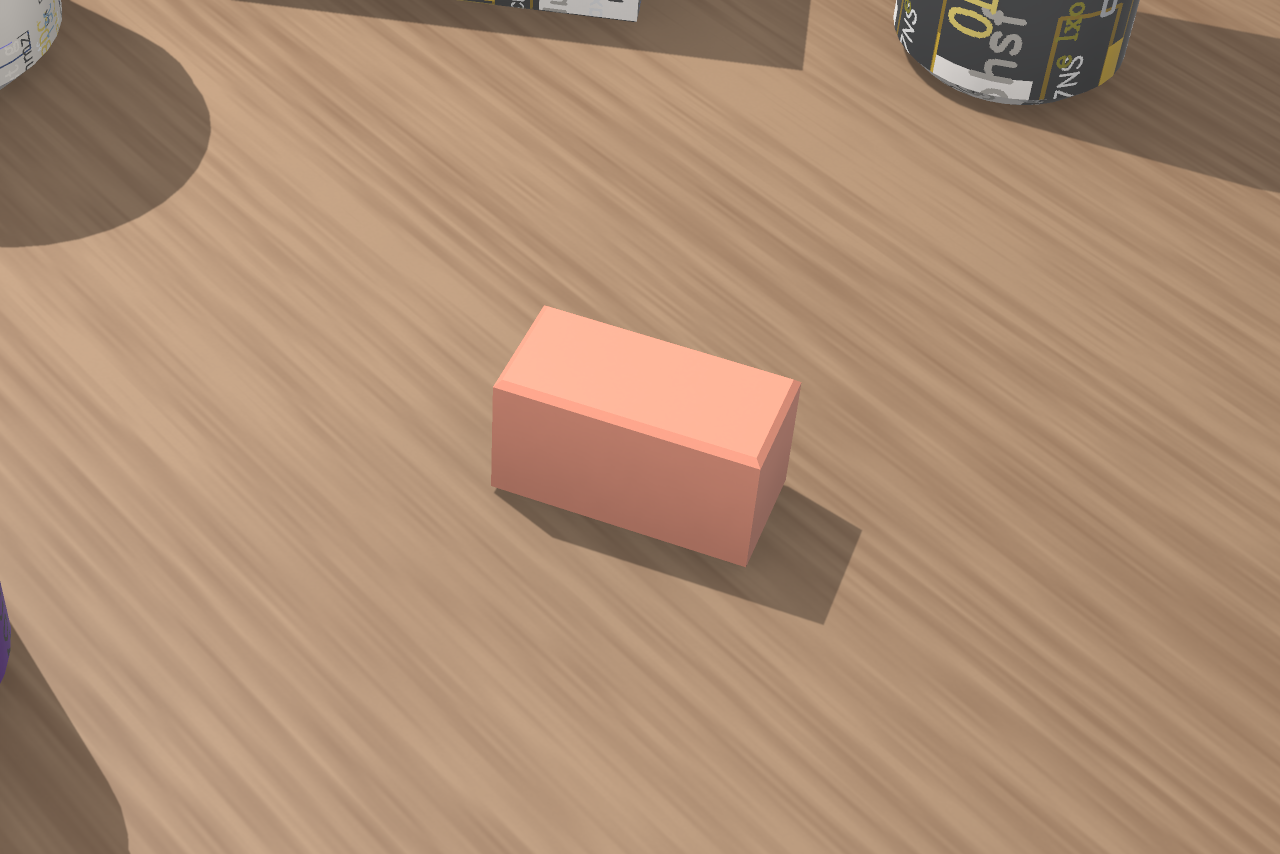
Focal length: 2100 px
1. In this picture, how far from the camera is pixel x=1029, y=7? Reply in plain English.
It's roughly 518 mm from the lens.
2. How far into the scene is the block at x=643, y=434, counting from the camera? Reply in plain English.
Somewhere near 410 mm.
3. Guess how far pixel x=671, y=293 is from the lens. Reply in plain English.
Depth: 485 mm.
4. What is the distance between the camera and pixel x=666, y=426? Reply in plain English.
Approximately 409 mm.
